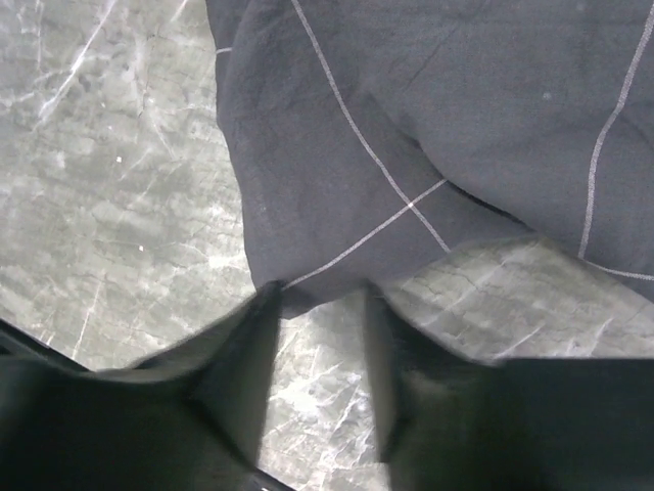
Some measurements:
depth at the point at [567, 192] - 5 in.
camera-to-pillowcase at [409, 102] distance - 5 in.
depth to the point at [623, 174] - 4 in.
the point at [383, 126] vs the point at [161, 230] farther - The point at [161, 230].
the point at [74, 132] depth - 8 in.
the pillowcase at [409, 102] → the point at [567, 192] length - 2 in.
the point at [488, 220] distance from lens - 5 in.
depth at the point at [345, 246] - 6 in.
